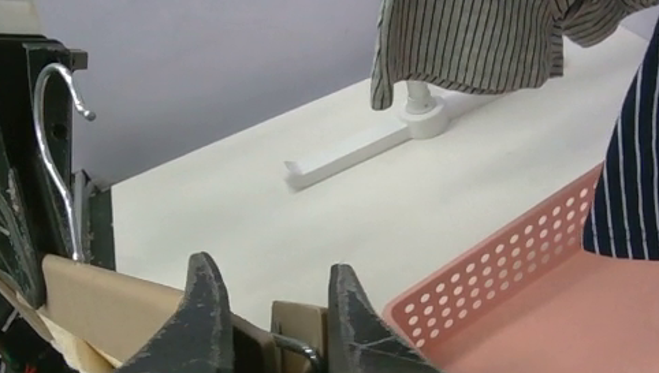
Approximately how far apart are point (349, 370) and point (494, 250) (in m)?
0.42

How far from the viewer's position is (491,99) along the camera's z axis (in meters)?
0.73

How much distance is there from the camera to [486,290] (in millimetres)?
498

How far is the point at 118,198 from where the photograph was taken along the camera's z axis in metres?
0.78

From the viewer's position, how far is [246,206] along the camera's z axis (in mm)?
701

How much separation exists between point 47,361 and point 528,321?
0.46m

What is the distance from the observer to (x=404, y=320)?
1.522ft

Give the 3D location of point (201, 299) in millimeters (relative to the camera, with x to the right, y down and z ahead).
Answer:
(-23, 21, 106)

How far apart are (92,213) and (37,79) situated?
0.54m

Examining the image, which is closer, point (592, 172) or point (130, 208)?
point (592, 172)

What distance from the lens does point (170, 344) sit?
0.09 m

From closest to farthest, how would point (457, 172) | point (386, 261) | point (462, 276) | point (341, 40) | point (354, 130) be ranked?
1. point (462, 276)
2. point (386, 261)
3. point (457, 172)
4. point (354, 130)
5. point (341, 40)

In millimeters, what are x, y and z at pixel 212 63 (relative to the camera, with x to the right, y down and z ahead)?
(-165, -172, 828)

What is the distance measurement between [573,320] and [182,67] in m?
0.59

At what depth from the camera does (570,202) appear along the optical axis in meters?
0.50

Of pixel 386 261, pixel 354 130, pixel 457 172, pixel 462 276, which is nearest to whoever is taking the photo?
pixel 462 276

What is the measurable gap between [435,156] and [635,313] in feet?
0.90

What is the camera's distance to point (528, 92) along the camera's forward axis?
0.73 m

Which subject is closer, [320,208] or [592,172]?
[592,172]

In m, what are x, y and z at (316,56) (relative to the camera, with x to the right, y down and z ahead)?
(-0.020, -0.189, 0.872)

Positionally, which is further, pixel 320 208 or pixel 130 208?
pixel 130 208

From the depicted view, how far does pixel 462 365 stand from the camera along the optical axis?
1.593ft

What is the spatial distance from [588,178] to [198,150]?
1.661ft
